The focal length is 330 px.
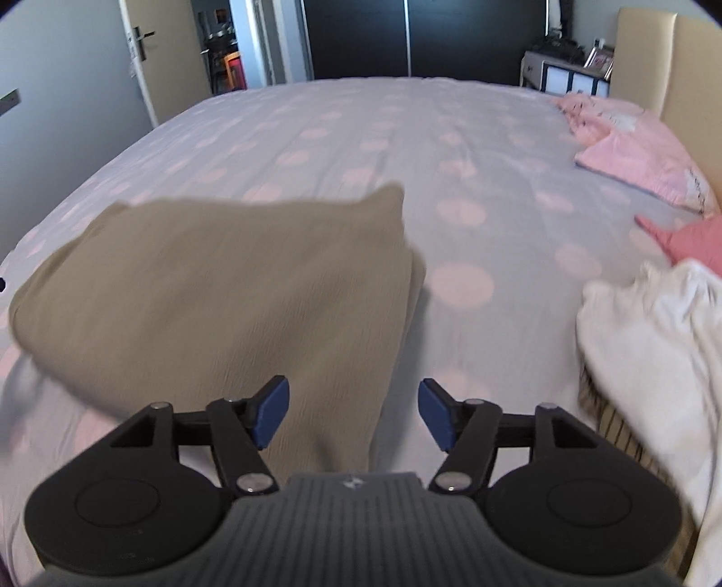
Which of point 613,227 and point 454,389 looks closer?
point 454,389

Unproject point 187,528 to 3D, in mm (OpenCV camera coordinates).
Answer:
(-27, 37, 42)

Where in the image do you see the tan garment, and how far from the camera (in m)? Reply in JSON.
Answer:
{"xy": [235, 280], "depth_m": 0.290}

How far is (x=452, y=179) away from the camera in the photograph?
533 millimetres

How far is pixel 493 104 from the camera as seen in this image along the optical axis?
2.809ft

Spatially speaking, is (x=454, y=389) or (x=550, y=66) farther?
(x=550, y=66)

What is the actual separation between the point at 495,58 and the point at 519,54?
0.553 ft

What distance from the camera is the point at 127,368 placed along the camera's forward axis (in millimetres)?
239

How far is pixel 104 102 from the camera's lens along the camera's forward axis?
4.344ft

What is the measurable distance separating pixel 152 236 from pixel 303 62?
2237mm

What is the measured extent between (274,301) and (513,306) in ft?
0.813

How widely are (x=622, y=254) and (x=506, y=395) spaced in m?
0.320

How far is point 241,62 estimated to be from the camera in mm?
2851

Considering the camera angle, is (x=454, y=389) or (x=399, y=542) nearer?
(x=399, y=542)

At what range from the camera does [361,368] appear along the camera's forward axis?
236 millimetres

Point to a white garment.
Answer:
(654, 334)

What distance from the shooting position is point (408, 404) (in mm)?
280

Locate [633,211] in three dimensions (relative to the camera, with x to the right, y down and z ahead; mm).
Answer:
(516, -172, 454)

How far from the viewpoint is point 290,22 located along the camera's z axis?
166.6 cm
